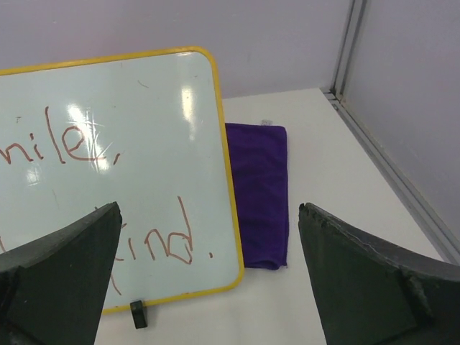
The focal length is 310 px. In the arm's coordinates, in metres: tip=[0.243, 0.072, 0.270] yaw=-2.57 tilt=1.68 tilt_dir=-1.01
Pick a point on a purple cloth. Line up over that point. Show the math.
Purple cloth: at (259, 190)
Where the gripper would land: below the image
Error right in the image ~ 0.059 m
Error up in the image ~ 0.234 m
Image right, in the arm's axes = (cos(yaw), sin(yaw)) = (cos(-2.57), sin(-2.57)) = (-0.841, -0.541)
Image up, in the arm's axes = (-sin(yaw), cos(yaw)) = (0.541, -0.841)
Move = error right * image right + error up * image up = 0.059 * (-0.841, -0.541) + 0.234 * (0.541, -0.841) = (0.077, -0.229) m
New position = tip + move = (0.243, 0.072) + (0.077, -0.229) = (0.320, -0.157) m
Distance to move = sqrt(0.077**2 + (-0.229)**2) = 0.242 m
Lined up already (within 0.02 m)? 0.242 >= 0.02, so no
